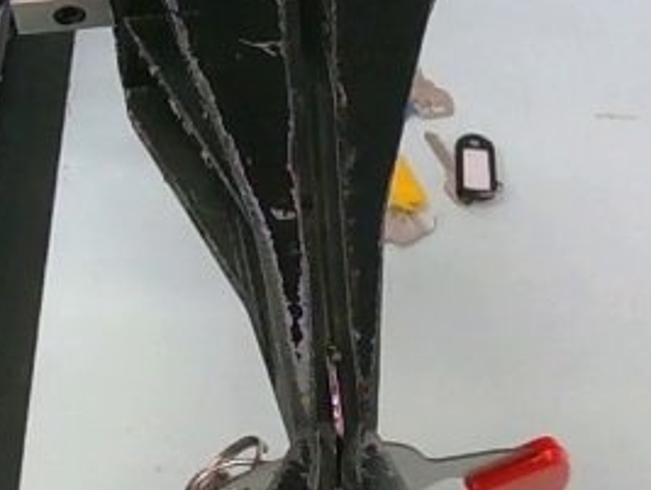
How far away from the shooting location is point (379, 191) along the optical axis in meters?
0.148

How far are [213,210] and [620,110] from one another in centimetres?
44.7

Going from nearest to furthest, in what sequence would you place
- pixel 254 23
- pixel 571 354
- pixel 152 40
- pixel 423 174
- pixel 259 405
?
pixel 254 23 < pixel 152 40 < pixel 259 405 < pixel 571 354 < pixel 423 174

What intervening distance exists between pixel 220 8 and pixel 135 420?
1.030 feet

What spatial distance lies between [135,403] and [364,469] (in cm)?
31.9

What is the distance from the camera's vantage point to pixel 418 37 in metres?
0.141

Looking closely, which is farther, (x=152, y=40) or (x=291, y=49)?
(x=152, y=40)

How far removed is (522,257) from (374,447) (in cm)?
38.1

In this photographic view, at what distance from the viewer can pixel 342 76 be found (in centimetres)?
14.0

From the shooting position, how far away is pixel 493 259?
19.56 inches

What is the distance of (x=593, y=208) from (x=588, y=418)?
0.426ft

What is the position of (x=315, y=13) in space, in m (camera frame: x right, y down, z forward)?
(-0.001, -0.033, 0.140)

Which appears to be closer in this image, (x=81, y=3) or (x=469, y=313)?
(x=81, y=3)

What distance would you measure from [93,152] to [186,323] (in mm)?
113

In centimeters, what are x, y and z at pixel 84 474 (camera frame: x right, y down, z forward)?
(-10.3, 9.8, 40.2)

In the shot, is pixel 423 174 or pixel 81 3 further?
pixel 423 174

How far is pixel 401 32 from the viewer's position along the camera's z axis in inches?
5.52

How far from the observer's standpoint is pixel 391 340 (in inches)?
18.11

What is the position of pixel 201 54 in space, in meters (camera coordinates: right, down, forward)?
(-0.017, -0.026, 0.135)

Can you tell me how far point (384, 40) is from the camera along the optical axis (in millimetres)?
140

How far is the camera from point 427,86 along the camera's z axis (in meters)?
0.560

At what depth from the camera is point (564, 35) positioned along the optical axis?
604 millimetres

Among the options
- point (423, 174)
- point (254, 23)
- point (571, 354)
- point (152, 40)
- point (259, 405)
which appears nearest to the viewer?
point (254, 23)
